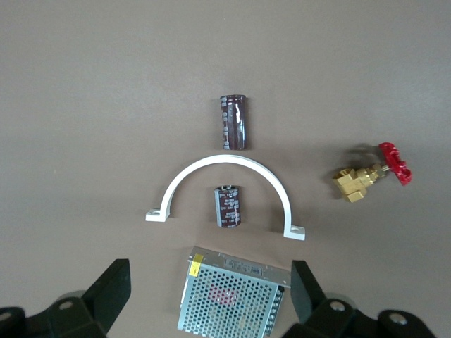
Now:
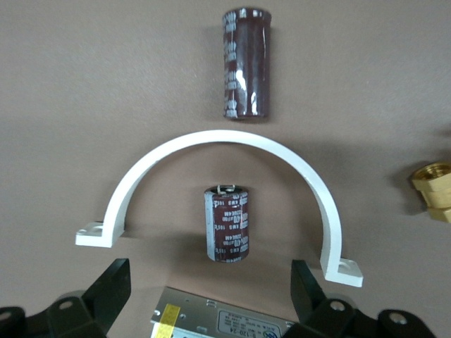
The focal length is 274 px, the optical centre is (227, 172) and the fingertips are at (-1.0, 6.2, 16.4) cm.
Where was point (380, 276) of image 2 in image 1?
[315, 233]
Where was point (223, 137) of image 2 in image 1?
[223, 160]
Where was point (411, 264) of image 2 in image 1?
[334, 227]
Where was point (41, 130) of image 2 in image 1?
[121, 158]
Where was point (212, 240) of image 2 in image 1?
[219, 215]
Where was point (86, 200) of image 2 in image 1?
[148, 196]
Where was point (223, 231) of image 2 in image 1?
[225, 210]
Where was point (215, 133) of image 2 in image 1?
[219, 157]
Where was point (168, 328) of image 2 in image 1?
[197, 264]
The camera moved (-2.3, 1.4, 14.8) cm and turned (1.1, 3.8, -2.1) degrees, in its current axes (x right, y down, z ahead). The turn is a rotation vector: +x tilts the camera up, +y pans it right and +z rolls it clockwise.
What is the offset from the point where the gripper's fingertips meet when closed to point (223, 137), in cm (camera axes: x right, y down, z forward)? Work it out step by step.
In image 1: (223, 160)
Lens distortion: small
Corrected for the turn = (223, 160) rotated by (-1.1, -3.8, 2.1) degrees = (205, 165)
Shift in y = 165 − 137 = 28 px
Pixels from centre = 165 − 172 = -7 px
Depth = (focal length × move down − pixels from centre × move ahead) ÷ shift = (274 × 1.4 − (-7) × 14.8) ÷ 28 = (383.6 − (-103.6)) ÷ 28 = 487.2 ÷ 28 = 17.4 cm
Right of the camera = (x − centre x) × depth ÷ focal length = (223 − 227) × 17.4 ÷ 274 = -0.3 cm
Down from the camera = (y − centre y) × depth ÷ focal length = (137 − 172) × 17.4 ÷ 274 = -2.2 cm
From the fingertips = (right, down, depth) − fingertips = (-0.3, -2.2, 17.4) − (-1.0, 6.2, 16.4) = (0.7, -8.4, 1.0) cm
If I closed now, would that point be between the fingertips? no
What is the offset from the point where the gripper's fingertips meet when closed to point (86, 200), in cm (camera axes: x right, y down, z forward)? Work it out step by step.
In image 1: (148, 196)
Lens distortion: small
Corrected for the turn = (148, 196) rotated by (-1.1, -3.8, 2.1) degrees = (127, 199)
Shift in x = 127 − 86 = 41 px
Pixels from centre = 127 − 227 = -100 px
Depth = (focal length × move right − pixels from centre × move ahead) ÷ shift = (274 × (-2.3) − (-100) × 14.8) ÷ 41 = (-630.2 − (-1480)) ÷ 41 = 849.8 ÷ 41 = 20.7 cm
Right of the camera ≈ -10.8 cm
Down from the camera ≈ 2.2 cm
From the fingertips = (right, down, depth) − fingertips = (-10.8, 2.2, 20.7) − (-1.0, 6.2, 16.4) = (-9.8, -4.0, 4.3) cm
If I closed now, would that point be between the fingertips? no
